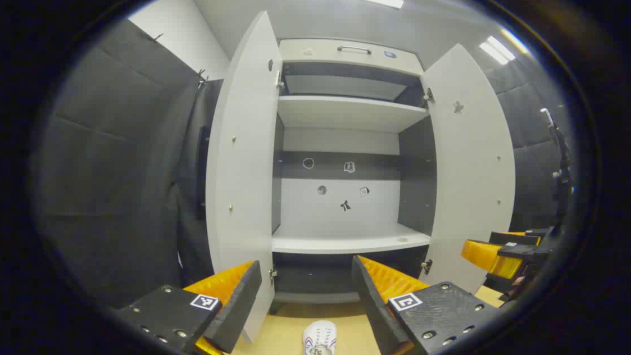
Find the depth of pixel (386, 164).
0.435 m.
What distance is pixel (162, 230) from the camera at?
0.401 m.
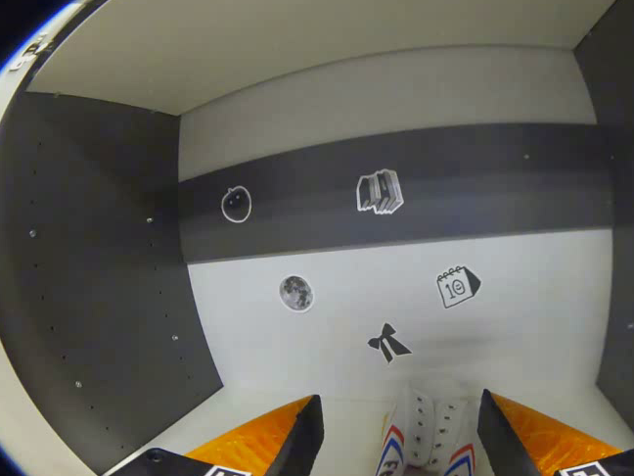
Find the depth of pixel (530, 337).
0.227 m.
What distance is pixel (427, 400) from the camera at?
0.250 m.
